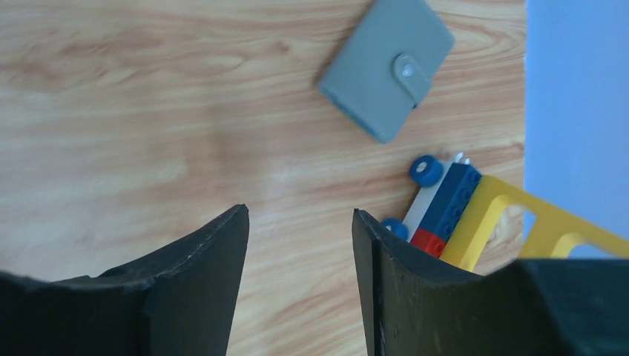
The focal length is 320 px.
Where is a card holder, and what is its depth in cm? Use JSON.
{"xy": [374, 81], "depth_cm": 24.2}
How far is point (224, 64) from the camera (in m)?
0.216
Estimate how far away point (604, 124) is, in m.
0.318
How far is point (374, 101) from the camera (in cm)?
24.4
